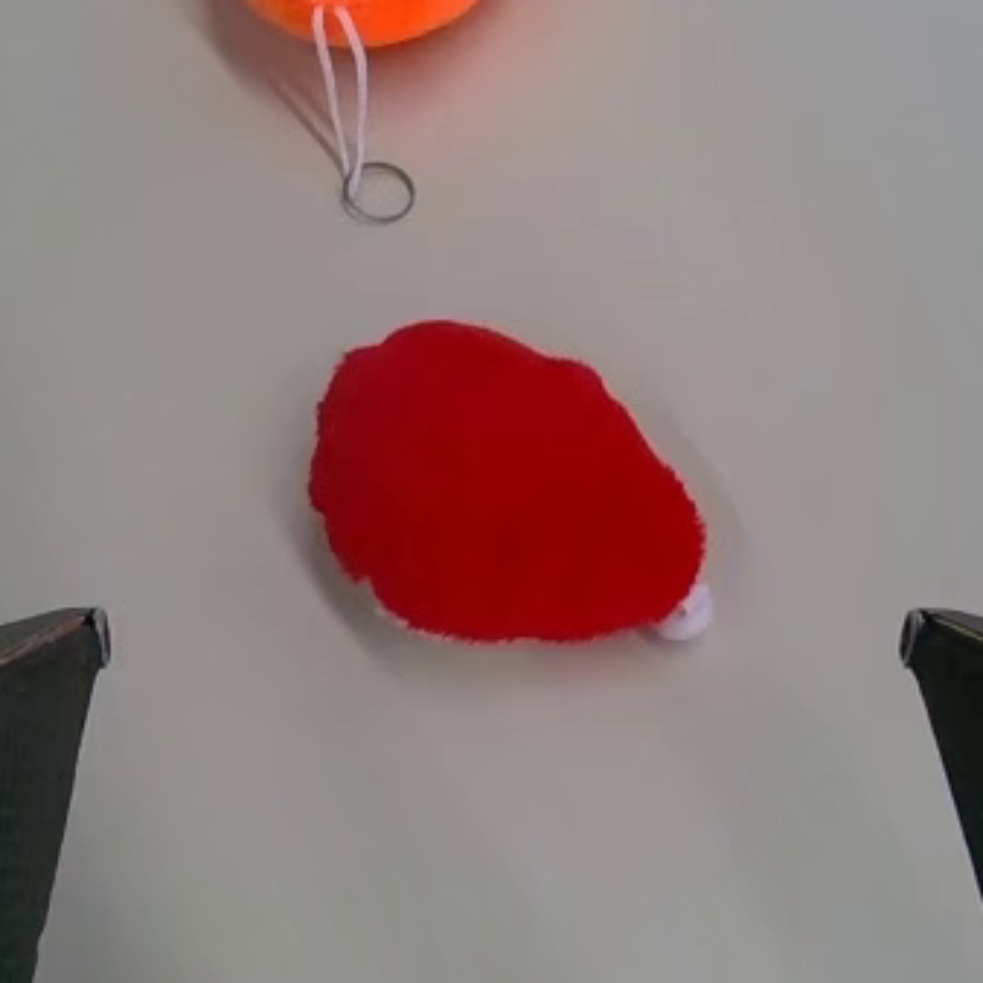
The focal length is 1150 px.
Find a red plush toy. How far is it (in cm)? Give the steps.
Position in the image: (492, 492)
Edge pixels: (309, 482), (681, 482)
Apparent size = 681 - 309 = 372 px
Actual size ≈ 8.2 cm
Distance = focal length · actual size / apparent size = 1150 · 8.2 / 372 = 25.3 cm
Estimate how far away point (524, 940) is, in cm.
23.2
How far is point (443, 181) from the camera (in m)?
0.312
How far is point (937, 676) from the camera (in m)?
0.100
